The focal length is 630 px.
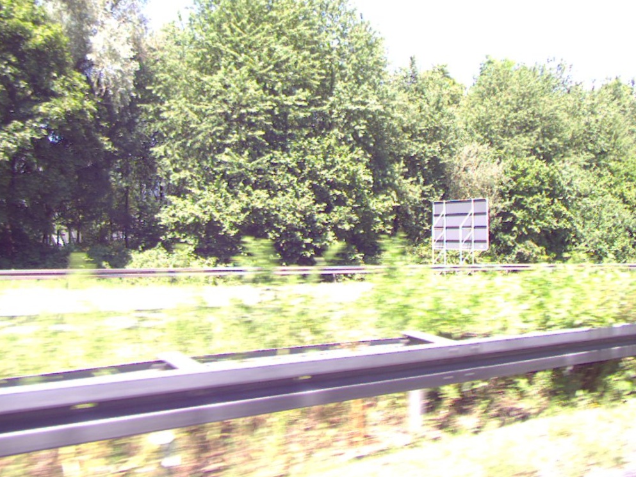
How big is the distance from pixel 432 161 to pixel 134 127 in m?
20.8

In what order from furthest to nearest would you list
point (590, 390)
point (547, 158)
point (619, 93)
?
point (619, 93)
point (547, 158)
point (590, 390)

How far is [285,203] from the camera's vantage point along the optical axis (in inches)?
1265

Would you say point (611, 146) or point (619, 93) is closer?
point (611, 146)

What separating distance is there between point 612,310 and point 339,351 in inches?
101

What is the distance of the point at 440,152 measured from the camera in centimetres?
4175

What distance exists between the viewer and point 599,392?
5.96 m

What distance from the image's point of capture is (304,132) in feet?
123

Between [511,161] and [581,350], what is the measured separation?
1616 inches

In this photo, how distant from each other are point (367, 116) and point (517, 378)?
110ft

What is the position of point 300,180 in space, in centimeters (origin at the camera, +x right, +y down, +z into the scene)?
(-101, -289, 3305)

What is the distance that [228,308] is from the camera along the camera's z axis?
4.90 metres

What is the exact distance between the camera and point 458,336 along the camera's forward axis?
4554 millimetres

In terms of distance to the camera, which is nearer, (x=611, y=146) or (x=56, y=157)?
(x=56, y=157)

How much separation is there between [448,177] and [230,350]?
152 feet

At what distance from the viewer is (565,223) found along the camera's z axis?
47.1m

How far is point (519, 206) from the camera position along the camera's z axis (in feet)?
143

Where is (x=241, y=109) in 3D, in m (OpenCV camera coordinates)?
(-4.20, -6.76, 33.91)

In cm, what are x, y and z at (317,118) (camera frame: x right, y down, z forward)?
(-11, -722, 3941)

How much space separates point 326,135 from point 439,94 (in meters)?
12.6

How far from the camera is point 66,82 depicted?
89.4 feet

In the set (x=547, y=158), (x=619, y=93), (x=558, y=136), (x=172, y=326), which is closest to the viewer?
(x=172, y=326)

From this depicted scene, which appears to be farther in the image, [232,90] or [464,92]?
[464,92]
